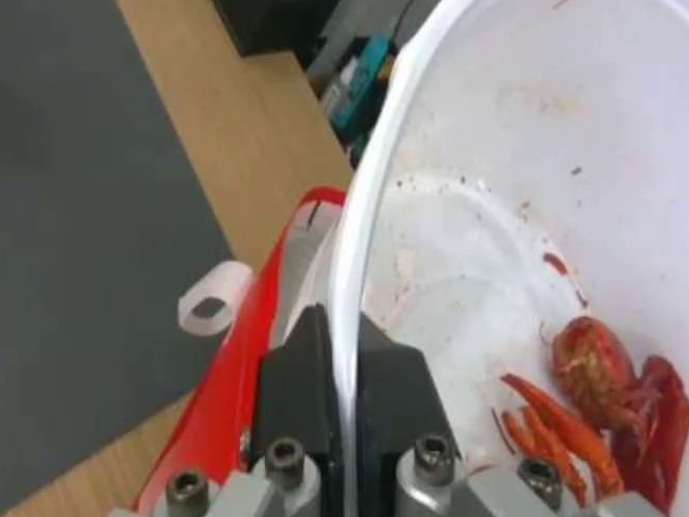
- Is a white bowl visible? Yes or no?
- Yes.
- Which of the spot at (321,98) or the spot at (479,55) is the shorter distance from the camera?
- That would be the spot at (479,55).
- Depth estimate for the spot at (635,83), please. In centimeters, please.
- Its depth is about 20.0cm.
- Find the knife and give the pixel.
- I can't spot any knife.
